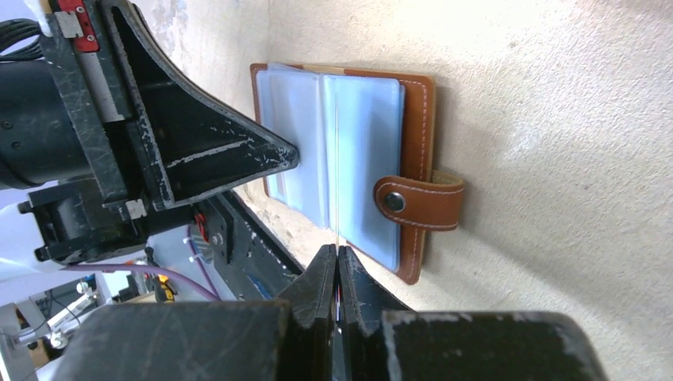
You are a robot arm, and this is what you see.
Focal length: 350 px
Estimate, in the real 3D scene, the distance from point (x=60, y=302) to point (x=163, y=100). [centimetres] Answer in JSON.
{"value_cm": 120.9}

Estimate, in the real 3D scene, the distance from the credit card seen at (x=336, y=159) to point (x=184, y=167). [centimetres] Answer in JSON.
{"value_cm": 8.4}

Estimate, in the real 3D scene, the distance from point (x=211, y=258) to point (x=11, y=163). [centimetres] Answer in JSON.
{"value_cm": 31.9}

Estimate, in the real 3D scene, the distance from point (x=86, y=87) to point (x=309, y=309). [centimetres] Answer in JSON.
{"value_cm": 13.9}

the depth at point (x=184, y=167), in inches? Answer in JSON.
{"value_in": 7.5}

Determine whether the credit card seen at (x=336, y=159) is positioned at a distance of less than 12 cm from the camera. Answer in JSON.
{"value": false}

